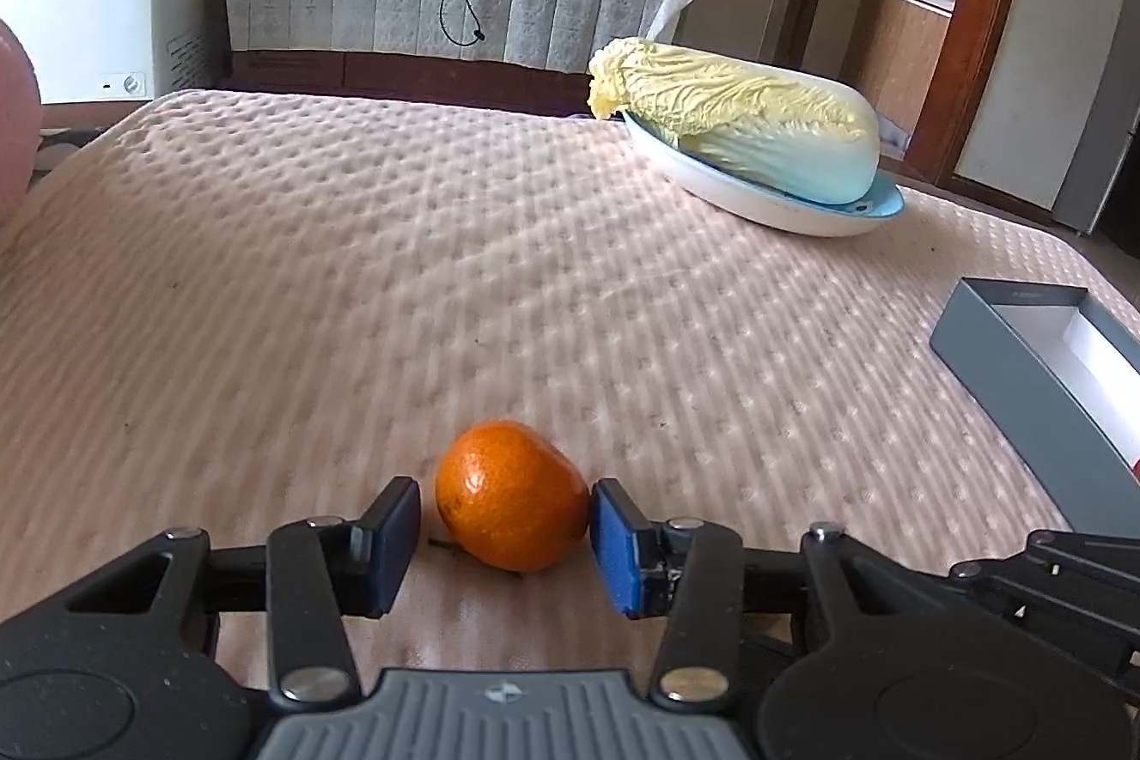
- Sweeping the orange at x=509, y=496 closer to the cabbage: fingers go on which side of the orange at x=509, y=496, right or left, in the camera view?
a: left b: right
- a
- If image x increased to the left instead, would the x of the orange at x=509, y=496 minus the x of the cabbage be negative or positive?
a: negative b: positive
- b
- Would a depth camera at this viewpoint give the cabbage a lesser depth reading than the orange at x=509, y=496?
a: no b: yes
- a
- Using a camera frame where z increases straight out from the lens, is the z value of the orange at x=509, y=496 larger than that of the cabbage?
a: no b: yes
- a
